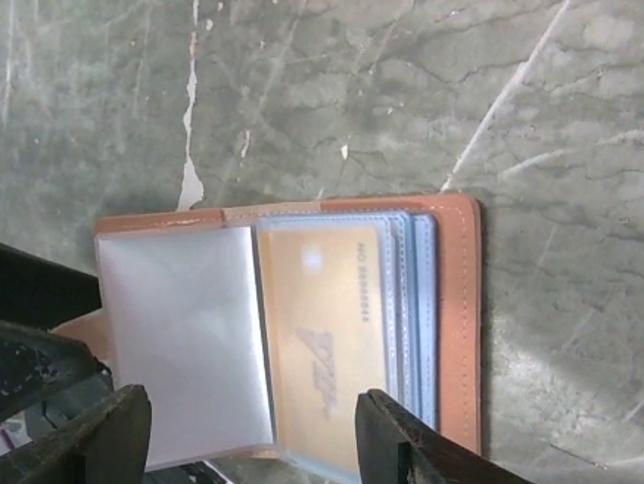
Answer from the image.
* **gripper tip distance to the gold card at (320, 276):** 5.9 centimeters
